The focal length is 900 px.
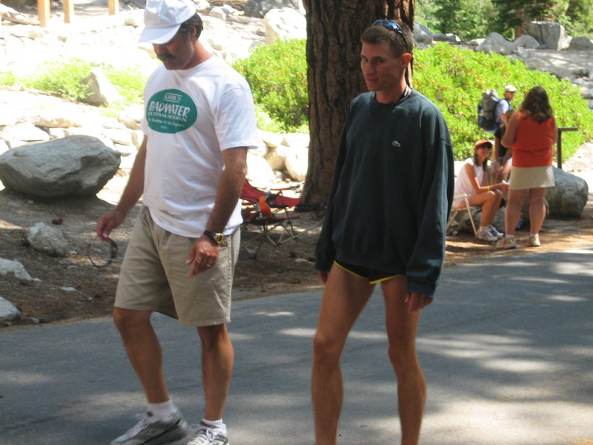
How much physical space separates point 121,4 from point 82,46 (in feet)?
33.0

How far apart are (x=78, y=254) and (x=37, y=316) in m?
1.60

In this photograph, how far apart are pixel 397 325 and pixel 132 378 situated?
2102 mm

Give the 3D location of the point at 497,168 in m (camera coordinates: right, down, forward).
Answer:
(2.59, -0.69, 11.59)

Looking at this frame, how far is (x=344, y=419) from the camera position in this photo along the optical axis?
451 cm

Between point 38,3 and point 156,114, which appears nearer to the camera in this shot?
point 156,114

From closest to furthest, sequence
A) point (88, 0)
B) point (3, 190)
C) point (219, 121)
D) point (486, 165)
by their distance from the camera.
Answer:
1. point (219, 121)
2. point (3, 190)
3. point (486, 165)
4. point (88, 0)

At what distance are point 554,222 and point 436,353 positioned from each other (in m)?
6.79

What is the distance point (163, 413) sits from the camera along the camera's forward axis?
3967 millimetres

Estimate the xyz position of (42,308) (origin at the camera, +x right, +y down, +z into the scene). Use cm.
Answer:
(-194, 66, 689)

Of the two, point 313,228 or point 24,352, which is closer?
point 24,352

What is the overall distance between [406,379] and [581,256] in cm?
608

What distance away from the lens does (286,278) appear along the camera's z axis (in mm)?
8438

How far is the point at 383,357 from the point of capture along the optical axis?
564cm

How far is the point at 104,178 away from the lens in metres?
9.60

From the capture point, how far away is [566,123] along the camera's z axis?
18766 mm

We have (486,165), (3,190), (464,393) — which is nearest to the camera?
(464,393)

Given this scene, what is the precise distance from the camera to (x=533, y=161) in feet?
32.6

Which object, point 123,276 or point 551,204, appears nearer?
point 123,276

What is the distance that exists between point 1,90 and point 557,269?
35.9ft

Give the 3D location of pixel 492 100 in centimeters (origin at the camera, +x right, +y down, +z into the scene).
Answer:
(317, -197, 1456)

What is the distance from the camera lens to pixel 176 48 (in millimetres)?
3762

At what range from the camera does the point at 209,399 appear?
3.94 m
